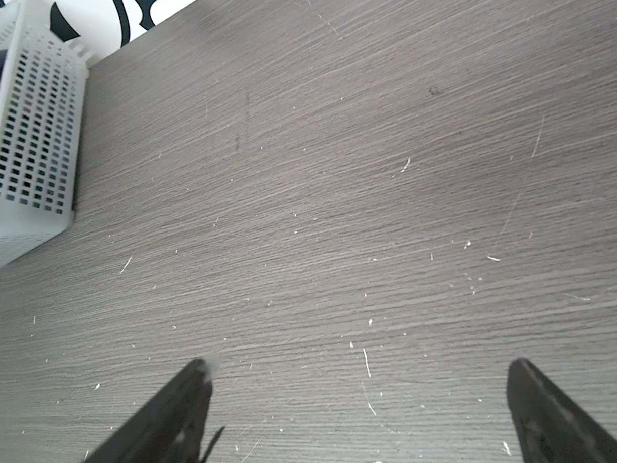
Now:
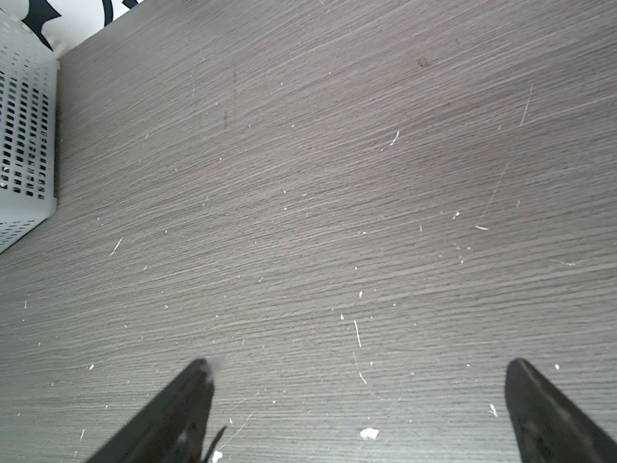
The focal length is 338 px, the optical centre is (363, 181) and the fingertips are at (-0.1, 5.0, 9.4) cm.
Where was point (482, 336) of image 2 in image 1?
[494, 370]
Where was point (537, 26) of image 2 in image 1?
[549, 58]
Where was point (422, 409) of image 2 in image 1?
[433, 444]
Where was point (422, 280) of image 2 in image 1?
[433, 310]
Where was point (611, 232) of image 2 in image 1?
out of view
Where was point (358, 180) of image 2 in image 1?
[369, 205]
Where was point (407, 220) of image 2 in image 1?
[418, 248]
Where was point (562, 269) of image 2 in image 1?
[576, 304]
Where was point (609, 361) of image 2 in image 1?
out of view
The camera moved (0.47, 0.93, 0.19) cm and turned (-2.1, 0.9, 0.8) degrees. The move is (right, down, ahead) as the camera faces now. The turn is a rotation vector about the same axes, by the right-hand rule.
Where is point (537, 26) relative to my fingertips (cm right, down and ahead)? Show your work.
In image 1: (549, 58)
Lens distortion: small, but non-square pixels can throw off triangulation
Depth ≈ 23.2 cm
Right of the camera ≈ 12.1 cm
Down from the camera ≈ -10.0 cm
Offset = (right, down, depth) − fingertips = (12.1, -10.0, 23.2) − (-0.1, 5.0, 9.4) = (12.2, -15.0, 13.8) cm
Is that point where the fingertips would close? no
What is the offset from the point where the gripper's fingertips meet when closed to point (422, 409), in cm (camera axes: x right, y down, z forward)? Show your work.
In image 1: (433, 444)
Lens distortion: small, but non-square pixels can throw off triangulation
Depth ≈ 20.8 cm
Right of the camera ≈ 3.7 cm
Down from the camera ≈ 13.1 cm
Offset = (right, down, depth) − fingertips = (3.7, 13.1, 20.8) − (-0.1, 5.0, 9.4) = (3.8, 8.1, 11.4) cm
Is that point where the fingertips would close? no
